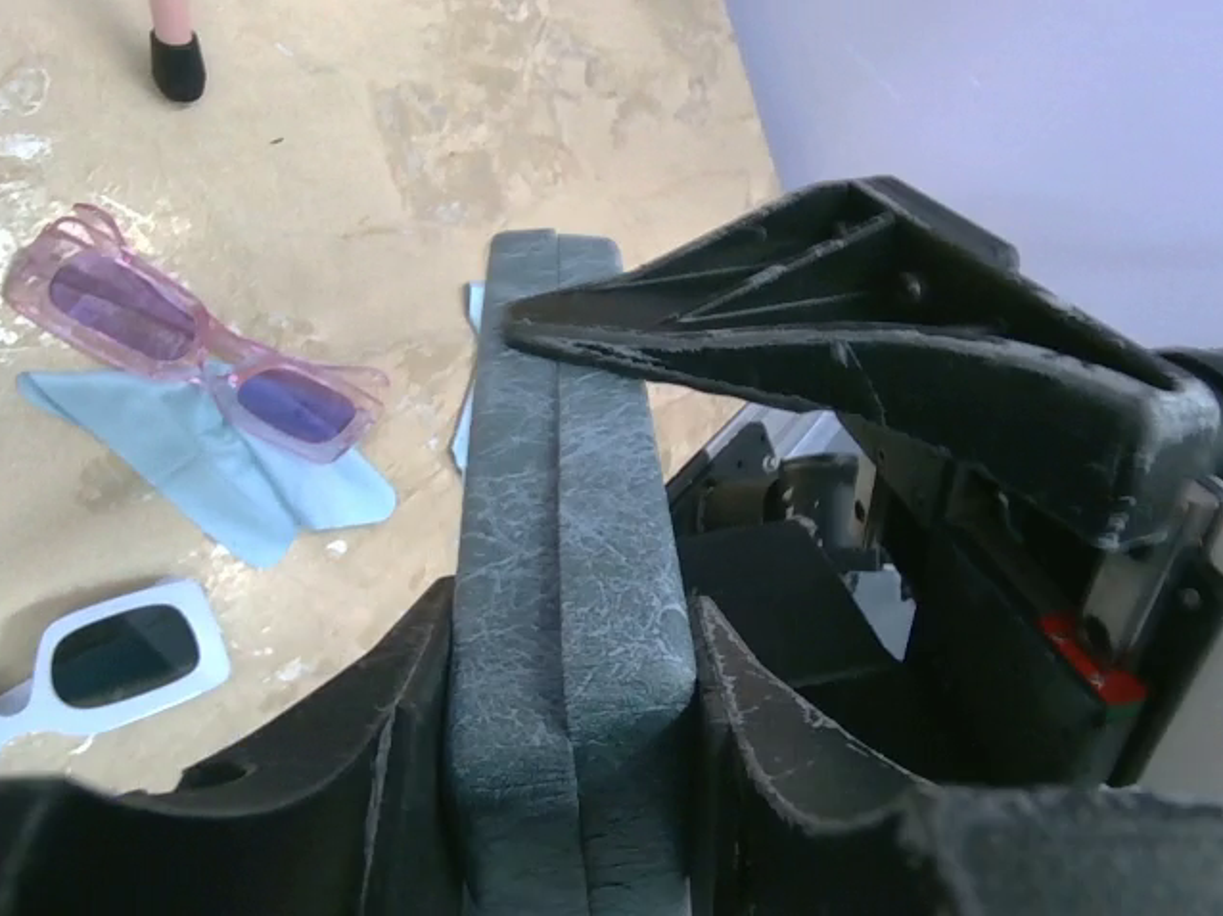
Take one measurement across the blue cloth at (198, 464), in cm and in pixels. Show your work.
Actual size ~ 14.1 cm
Endpoints: (20, 392), (348, 526)
Apparent size = sqrt((348 - 20)**2 + (526 - 392)**2) = 354 px
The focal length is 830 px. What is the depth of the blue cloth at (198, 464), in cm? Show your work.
Depth = focal length * actual size / apparent size = 830 * 14.1 / 354 = 33.1 cm
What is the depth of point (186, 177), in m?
0.35
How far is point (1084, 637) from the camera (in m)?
0.14
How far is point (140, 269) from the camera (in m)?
0.30
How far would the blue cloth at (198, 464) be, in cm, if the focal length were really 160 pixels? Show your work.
Depth = focal length * actual size / apparent size = 160 * 14.1 / 354 = 6.4 cm
